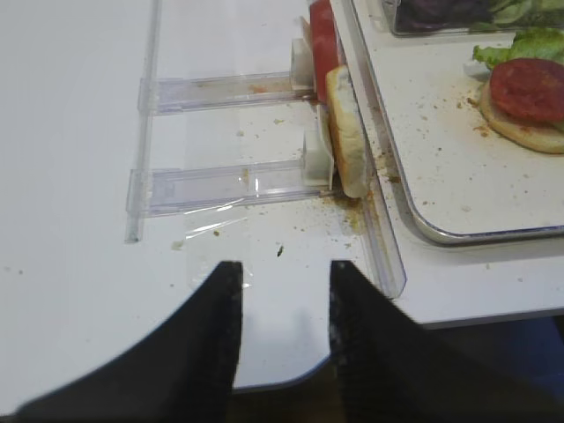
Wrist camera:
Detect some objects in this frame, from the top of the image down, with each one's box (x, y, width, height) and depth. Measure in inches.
- red tomato slice: [309, 0, 30, 103], 12.7 in
- green lettuce leaf: [472, 28, 92, 41], 13.9 in
- white tray: [371, 33, 193, 210], 12.8 in
- red tomato slice: [490, 58, 74, 64], 13.1 in
- bread slice: [326, 65, 42, 133], 10.0 in
- bread slice: [479, 81, 85, 72], 13.0 in

